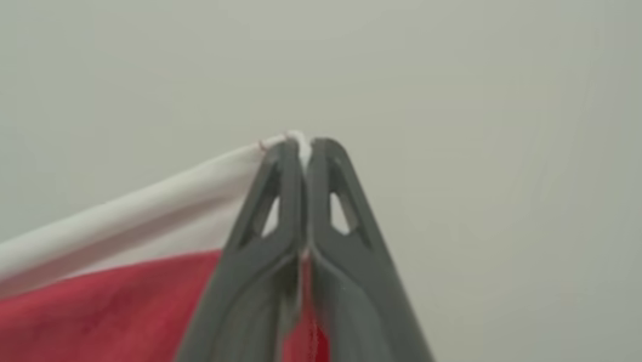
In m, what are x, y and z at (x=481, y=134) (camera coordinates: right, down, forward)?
(0.137, -0.040, 0.505)

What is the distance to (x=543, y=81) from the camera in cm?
48.7

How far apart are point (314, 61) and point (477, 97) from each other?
0.144 m

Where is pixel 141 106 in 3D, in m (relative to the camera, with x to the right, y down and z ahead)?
(-0.172, -0.072, 0.572)

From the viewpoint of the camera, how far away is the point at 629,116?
0.474m

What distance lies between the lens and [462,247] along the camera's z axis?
1.722ft

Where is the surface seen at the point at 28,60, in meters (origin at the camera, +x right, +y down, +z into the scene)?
(-0.293, -0.122, 0.596)

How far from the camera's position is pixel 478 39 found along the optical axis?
1.615 feet

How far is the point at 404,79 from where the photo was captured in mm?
510

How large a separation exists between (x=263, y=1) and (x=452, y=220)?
0.844 feet

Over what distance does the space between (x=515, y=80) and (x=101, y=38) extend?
0.388m

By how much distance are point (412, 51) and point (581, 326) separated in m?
0.274

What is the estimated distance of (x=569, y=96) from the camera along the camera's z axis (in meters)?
0.484

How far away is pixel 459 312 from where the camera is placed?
532mm

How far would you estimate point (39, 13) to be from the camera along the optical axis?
0.586 metres

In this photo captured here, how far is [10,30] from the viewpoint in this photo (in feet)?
1.955

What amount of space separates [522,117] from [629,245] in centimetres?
13.7
